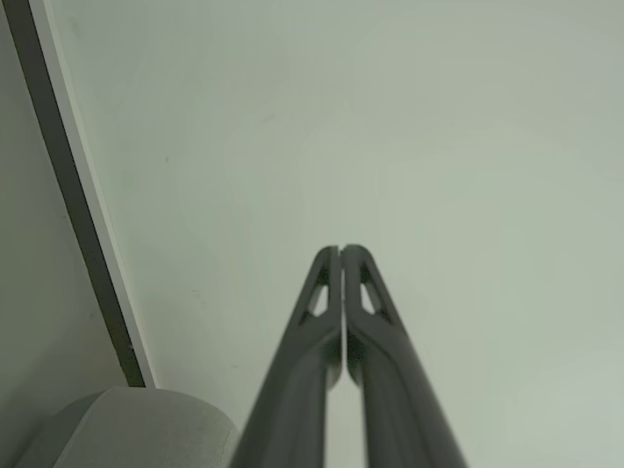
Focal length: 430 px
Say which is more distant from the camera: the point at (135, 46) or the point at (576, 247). point at (576, 247)
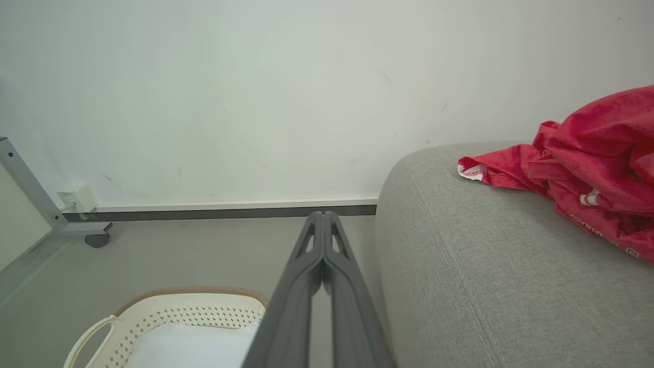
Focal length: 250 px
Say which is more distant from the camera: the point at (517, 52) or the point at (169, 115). point at (169, 115)
